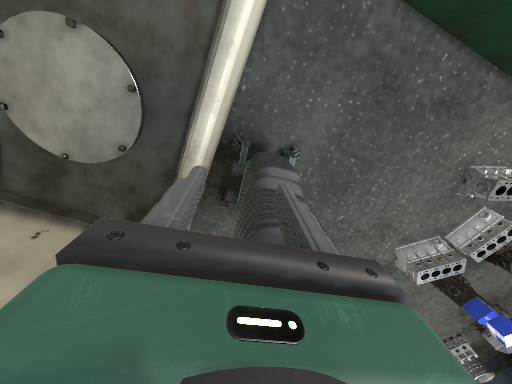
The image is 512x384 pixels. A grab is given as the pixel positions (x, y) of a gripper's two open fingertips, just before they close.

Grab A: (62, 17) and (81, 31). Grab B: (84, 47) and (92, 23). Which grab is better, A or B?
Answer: A

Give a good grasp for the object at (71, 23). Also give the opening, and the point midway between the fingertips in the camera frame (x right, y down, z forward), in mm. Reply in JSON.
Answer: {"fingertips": [[62, 16], [82, 32]], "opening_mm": 36, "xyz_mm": [-357, -326, 385]}

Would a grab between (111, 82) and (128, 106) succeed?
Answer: No

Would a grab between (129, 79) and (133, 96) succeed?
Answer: Yes

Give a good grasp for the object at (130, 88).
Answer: [[130, 78], [132, 98]]

